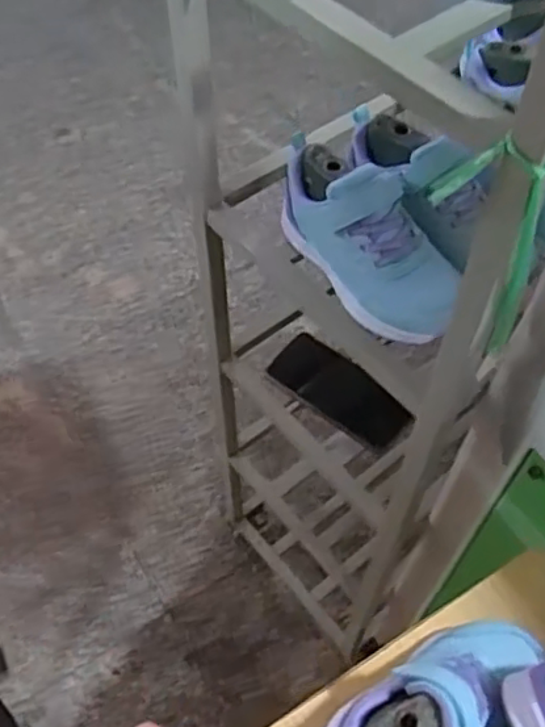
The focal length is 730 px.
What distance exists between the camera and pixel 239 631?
1270 millimetres

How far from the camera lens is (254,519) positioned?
1.276m

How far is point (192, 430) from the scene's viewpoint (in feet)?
4.845

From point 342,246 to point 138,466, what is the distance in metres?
0.973

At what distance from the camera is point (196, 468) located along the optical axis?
142.5 centimetres

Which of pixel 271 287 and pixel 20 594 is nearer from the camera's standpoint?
pixel 20 594

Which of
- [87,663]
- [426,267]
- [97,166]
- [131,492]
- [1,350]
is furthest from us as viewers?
[97,166]

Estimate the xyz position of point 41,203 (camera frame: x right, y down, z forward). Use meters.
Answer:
(-0.600, -0.416, 1.890)

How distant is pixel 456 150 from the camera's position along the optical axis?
54.4 centimetres

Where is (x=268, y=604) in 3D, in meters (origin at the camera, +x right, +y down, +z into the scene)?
(-0.007, 0.421, 1.286)

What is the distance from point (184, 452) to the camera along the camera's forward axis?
1.447 meters

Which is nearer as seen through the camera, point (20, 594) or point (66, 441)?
point (20, 594)

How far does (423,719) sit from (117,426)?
113.5 centimetres

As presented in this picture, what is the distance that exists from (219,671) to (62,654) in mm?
268

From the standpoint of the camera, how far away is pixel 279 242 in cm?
165.8

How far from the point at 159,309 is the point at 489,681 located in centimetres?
128.4

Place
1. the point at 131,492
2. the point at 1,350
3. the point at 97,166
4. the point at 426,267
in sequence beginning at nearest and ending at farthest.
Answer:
the point at 426,267
the point at 131,492
the point at 1,350
the point at 97,166

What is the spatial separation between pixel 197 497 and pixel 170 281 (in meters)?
0.547

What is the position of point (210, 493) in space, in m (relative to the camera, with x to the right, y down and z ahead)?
(-0.117, 0.247, 1.394)

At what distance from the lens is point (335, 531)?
1.014 m

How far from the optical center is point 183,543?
1351 millimetres

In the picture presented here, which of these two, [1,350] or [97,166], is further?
[97,166]

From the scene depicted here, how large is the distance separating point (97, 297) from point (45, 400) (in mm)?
302
